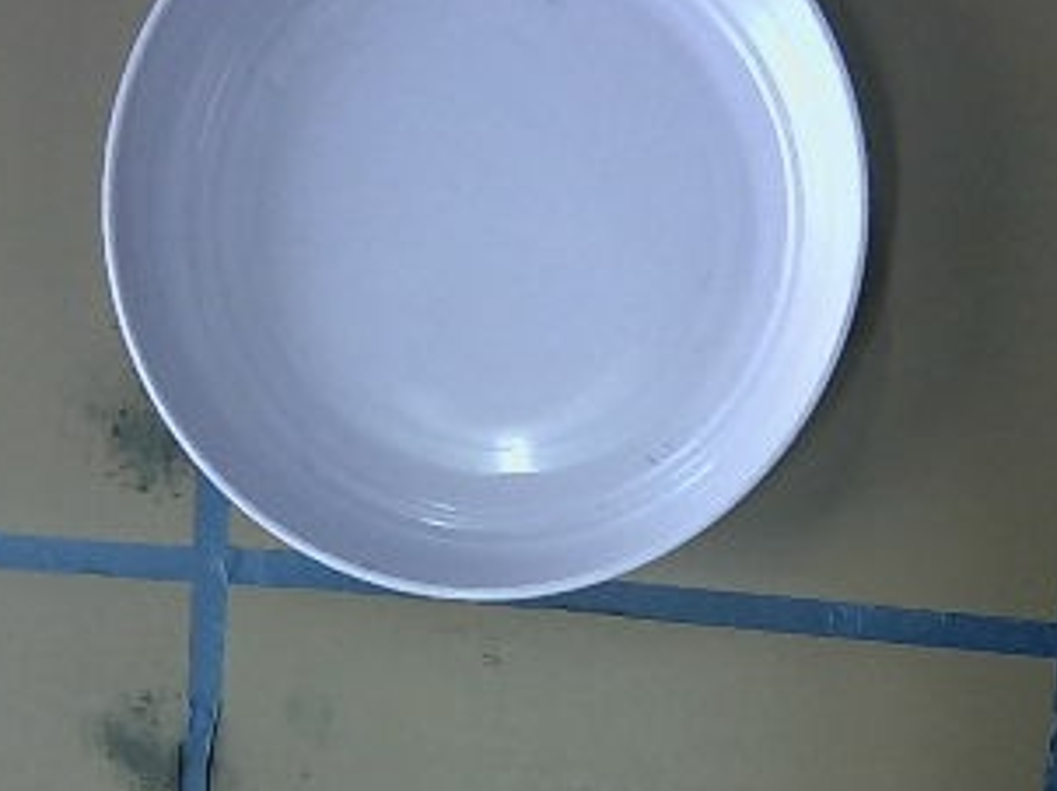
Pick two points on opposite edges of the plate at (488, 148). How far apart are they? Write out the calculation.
Actual size ≈ 19.7 cm
Edge pixels: (103, 203), (866, 203)
Size in the image = 866 − 103 = 763 px
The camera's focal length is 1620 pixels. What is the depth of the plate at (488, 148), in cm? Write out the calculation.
Depth = focal length × actual size ÷ size in the image = 1620 × 19.7 ÷ 763 = 41.8 cm
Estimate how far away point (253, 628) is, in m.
0.451
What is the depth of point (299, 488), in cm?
43.1
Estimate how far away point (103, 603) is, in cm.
45.5
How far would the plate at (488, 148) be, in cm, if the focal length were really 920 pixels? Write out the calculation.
Depth = focal length × actual size ÷ size in the image = 920 × 19.7 ÷ 763 = 23.8 cm
